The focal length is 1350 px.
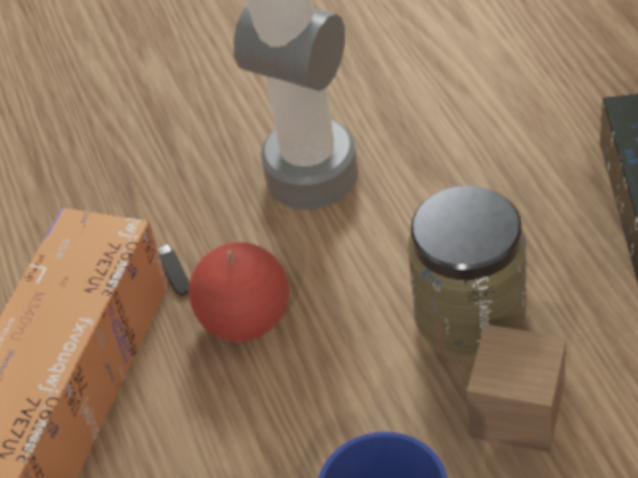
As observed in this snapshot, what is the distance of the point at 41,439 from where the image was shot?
2.684 ft

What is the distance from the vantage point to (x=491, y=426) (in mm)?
845

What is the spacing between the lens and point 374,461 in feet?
2.490

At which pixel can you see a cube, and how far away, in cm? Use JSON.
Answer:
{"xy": [516, 388], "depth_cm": 82.0}

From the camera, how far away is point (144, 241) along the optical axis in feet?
3.019

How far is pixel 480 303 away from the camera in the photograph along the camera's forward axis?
0.855 metres

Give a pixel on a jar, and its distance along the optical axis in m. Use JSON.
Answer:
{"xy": [467, 266], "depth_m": 0.833}
